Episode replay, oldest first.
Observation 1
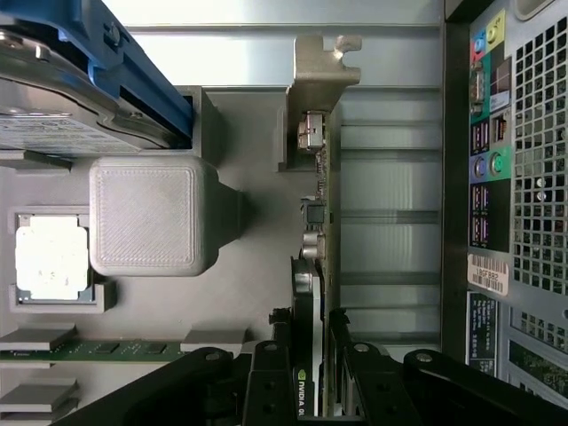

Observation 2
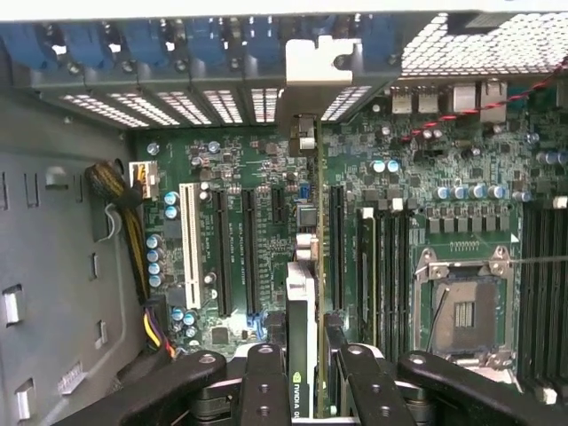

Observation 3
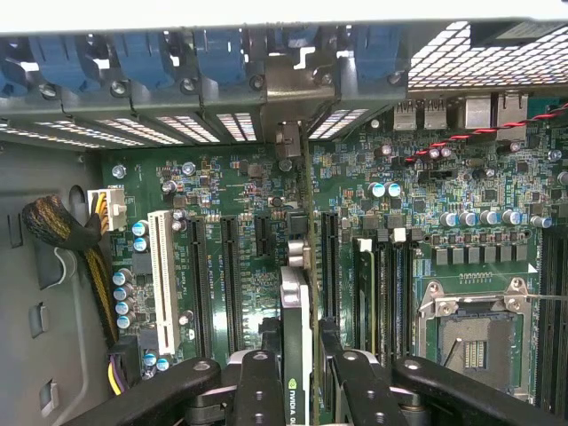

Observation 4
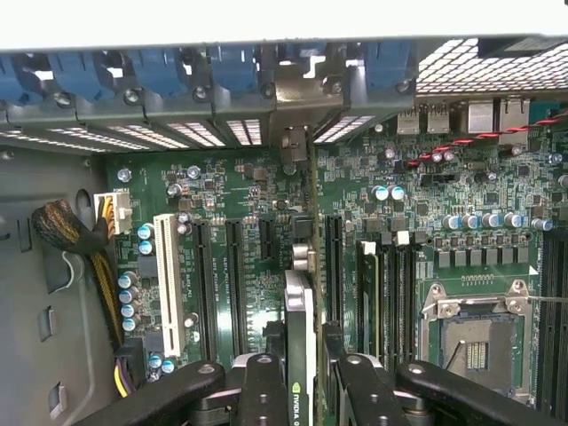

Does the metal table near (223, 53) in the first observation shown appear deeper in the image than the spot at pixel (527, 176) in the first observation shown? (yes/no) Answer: yes
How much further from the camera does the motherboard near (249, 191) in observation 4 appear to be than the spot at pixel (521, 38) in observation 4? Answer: Around 14.3 centimeters deeper.
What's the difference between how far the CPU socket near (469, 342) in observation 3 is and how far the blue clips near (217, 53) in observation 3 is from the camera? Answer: The gap is 13.9 centimeters.
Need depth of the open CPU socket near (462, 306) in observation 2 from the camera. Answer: Around 26.2 centimeters.
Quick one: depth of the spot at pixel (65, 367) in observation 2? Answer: About 16.4 centimeters from the camera.
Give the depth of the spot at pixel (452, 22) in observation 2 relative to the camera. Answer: I'd estimate 11.8 centimeters.
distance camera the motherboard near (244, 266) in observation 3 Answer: Looks like 22.2 centimeters.
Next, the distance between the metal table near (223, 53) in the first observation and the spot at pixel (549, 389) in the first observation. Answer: It comes to 26.1 centimeters.
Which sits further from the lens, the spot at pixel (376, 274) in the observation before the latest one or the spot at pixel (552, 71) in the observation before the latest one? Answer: The spot at pixel (376, 274) in the observation before the latest one, it's more distant.
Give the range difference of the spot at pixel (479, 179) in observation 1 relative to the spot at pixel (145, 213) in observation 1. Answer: 11.6 centimeters behind.
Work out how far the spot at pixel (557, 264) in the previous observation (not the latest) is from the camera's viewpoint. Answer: I'd estimate 22.7 centimeters.
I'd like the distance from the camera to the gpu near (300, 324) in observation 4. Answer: Depth: 14.2 centimeters.
